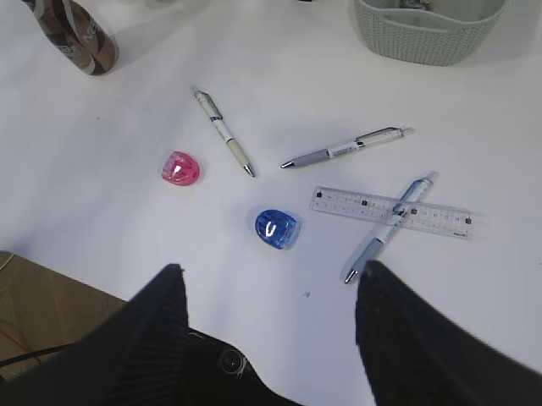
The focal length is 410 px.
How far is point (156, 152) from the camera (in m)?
0.514
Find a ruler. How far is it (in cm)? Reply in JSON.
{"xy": [435, 219], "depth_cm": 41.4}
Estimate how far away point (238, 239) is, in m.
0.459
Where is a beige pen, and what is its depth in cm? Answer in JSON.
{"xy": [209, 107], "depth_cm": 50.9}
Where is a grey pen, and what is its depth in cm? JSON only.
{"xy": [388, 134], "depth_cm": 45.7}
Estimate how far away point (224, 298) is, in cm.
44.2
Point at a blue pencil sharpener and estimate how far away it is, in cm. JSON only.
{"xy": [275, 226], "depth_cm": 43.5}
